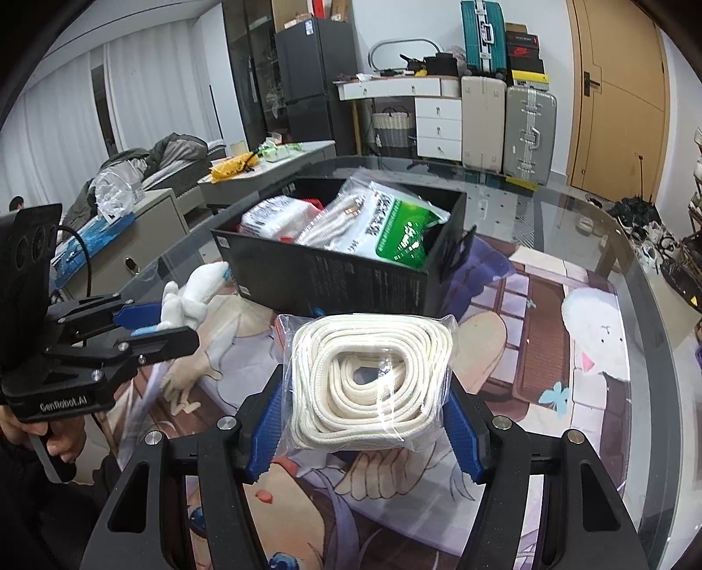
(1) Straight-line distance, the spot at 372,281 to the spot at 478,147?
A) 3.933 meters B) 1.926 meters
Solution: B
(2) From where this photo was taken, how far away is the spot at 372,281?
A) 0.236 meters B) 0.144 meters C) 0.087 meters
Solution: B
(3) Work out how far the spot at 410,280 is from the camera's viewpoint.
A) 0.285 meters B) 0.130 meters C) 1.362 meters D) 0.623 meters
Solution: B
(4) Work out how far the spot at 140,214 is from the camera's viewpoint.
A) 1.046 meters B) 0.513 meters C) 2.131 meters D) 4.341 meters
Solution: B
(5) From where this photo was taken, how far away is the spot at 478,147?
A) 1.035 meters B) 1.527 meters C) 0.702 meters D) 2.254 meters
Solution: B
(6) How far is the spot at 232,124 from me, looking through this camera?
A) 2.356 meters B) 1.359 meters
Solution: A
